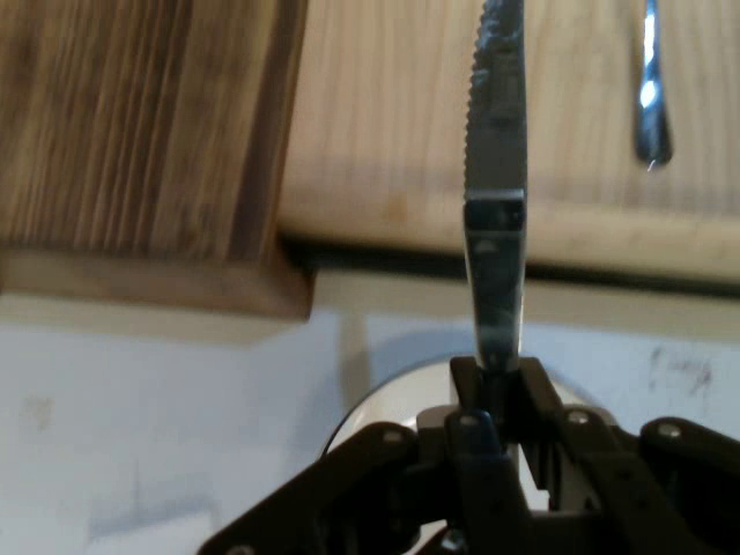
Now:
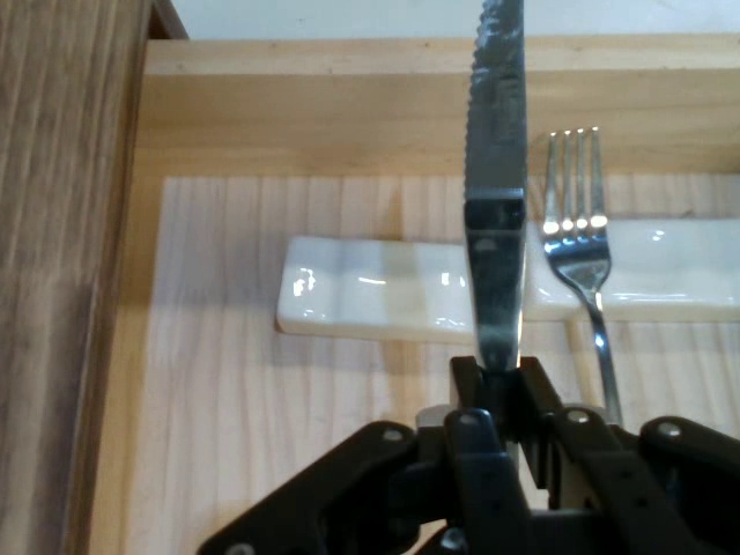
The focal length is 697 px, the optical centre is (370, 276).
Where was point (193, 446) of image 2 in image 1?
[343, 32]
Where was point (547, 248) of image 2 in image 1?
out of view
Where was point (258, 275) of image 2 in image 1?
out of view
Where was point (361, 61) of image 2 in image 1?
out of view
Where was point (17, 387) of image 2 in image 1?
out of view
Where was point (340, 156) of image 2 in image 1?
out of view
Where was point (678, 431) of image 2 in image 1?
on the gripper
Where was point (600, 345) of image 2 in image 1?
out of view
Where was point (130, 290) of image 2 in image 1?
out of view
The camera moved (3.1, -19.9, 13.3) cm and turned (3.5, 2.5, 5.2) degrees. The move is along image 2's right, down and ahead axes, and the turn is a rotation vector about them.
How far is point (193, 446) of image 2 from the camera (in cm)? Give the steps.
Match in image 1: (343, 32)
Lens distortion: small
Without the rotation = (343, 32) rotated by (-3.5, -2.5, -5.2) degrees = (294, 83)
Disparity in y = 83 − 446 = -363 px
Pixels from centre = 83 − 276 = -193 px
Depth = (focal length × move down − pixels from centre × move ahead) ÷ disparity = (697 × (-19.9) − (-193) × 13.3) ÷ (-363) = (-13870.3 − (-2566.9)) ÷ (-363) = -11303.4 ÷ (-363) = 31.1 cm
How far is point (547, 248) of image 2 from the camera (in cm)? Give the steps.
Match in image 1: out of view, so can't triangulate
Depth ≈ 30.7 cm
